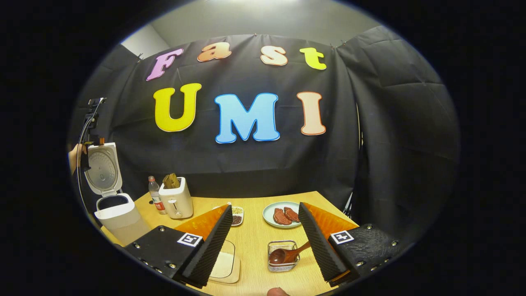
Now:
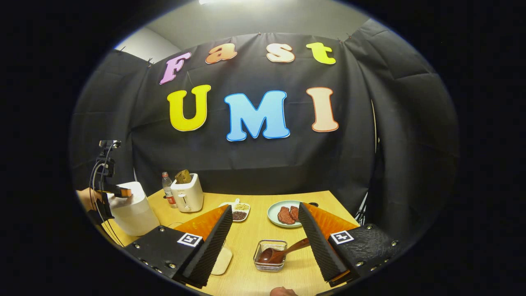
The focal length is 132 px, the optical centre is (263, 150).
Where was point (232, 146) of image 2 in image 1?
[221, 148]
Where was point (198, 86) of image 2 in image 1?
[188, 85]
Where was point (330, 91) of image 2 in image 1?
[319, 96]
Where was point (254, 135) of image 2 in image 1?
[244, 138]
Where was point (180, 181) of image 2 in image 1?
[168, 186]
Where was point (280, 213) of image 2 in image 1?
[276, 215]
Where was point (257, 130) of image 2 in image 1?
[247, 132]
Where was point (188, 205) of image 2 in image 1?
[179, 211]
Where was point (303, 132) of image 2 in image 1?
[292, 135]
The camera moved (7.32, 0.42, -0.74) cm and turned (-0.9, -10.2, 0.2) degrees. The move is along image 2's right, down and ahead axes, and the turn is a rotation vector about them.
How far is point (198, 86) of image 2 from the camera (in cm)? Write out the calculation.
In image 1: (188, 85)
Lens distortion: too large to triangulate
Depth by eye ~ 68.2 cm
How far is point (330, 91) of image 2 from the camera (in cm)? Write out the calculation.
In image 1: (319, 96)
Lens distortion: too large to triangulate
Depth by eye ~ 66.8 cm
